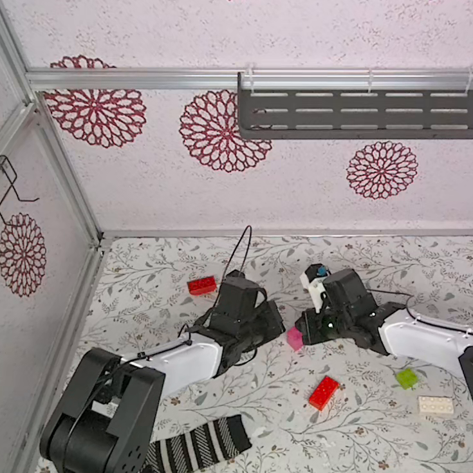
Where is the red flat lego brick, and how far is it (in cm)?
(327, 388), 94.6 cm
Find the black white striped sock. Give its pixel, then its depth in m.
(185, 452), 0.875 m
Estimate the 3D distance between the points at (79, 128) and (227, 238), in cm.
41.5
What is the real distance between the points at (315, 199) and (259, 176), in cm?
15.5
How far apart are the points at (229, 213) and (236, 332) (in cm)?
54.4
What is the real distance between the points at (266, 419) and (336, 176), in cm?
59.4
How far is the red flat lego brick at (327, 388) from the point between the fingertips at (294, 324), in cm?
14.4
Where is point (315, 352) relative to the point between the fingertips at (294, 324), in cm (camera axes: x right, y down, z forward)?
4.3, 6.4, 3.5
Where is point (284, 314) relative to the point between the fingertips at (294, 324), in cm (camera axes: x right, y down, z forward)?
-2.4, -1.4, 9.8
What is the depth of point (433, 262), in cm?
118.5
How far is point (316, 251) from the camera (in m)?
1.208
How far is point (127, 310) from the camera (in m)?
1.093
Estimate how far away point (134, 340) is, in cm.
103.5
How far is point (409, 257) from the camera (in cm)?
119.3
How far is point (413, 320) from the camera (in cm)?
69.5
